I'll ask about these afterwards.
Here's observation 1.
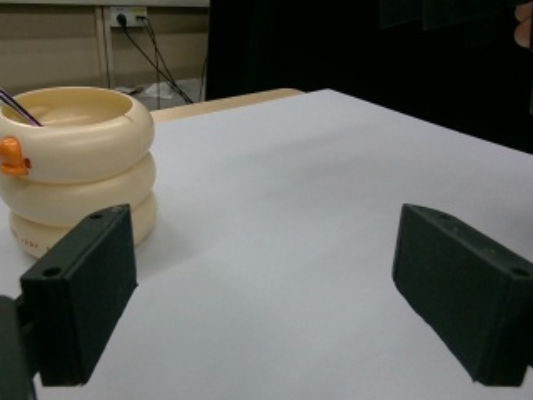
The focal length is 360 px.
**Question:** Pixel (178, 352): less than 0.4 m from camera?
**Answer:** Yes

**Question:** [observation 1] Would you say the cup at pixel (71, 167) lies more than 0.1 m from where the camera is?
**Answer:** Yes

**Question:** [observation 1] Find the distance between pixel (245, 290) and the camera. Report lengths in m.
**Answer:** 0.249 m

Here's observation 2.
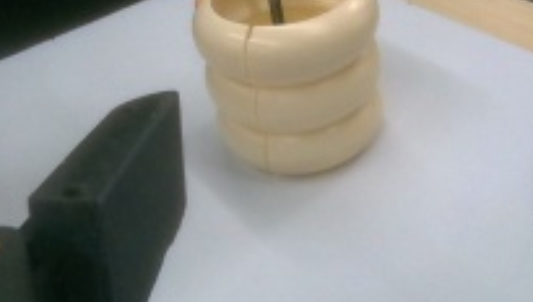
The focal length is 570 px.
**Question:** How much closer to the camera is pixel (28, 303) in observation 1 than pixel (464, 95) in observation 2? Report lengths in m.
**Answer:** 0.311 m

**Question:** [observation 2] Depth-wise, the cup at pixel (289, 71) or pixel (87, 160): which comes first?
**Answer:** Pixel (87, 160)

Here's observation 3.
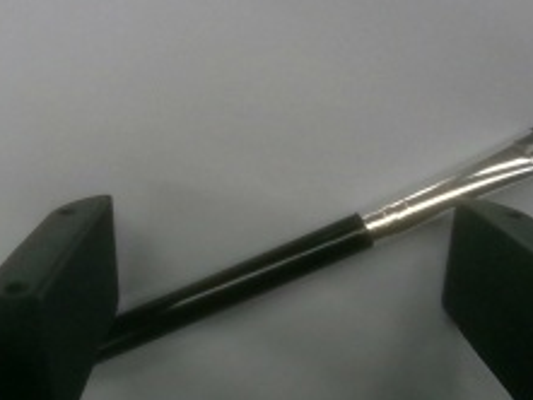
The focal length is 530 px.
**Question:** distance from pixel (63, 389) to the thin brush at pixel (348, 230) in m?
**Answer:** 0.066 m

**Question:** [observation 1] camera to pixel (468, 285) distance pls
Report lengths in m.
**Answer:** 0.079 m

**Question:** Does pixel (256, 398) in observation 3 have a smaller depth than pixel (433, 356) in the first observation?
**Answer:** Yes

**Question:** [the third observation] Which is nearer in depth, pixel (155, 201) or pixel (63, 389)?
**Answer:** Pixel (63, 389)

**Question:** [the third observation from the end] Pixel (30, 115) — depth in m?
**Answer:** 0.221 m

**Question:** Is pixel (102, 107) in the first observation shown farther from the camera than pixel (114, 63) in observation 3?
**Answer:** Yes

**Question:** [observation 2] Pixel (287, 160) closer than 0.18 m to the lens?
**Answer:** No

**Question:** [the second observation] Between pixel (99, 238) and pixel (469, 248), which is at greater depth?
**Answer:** Pixel (469, 248)

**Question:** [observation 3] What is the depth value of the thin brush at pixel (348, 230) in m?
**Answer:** 0.114 m

